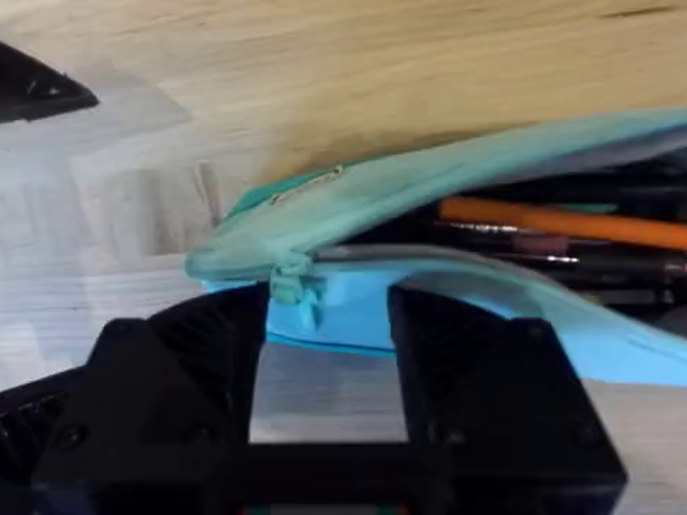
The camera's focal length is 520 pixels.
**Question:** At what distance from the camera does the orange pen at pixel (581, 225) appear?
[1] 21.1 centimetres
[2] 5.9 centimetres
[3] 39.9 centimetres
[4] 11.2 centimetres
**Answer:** 1

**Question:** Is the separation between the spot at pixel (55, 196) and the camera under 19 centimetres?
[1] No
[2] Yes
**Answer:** 1

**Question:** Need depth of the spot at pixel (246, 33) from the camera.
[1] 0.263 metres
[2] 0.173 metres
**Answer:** 1

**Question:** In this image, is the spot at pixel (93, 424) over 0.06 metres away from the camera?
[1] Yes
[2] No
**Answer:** 1

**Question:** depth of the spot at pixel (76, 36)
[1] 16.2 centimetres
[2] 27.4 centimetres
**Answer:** 2

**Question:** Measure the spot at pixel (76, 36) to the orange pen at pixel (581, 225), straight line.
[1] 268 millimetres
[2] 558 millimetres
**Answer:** 1

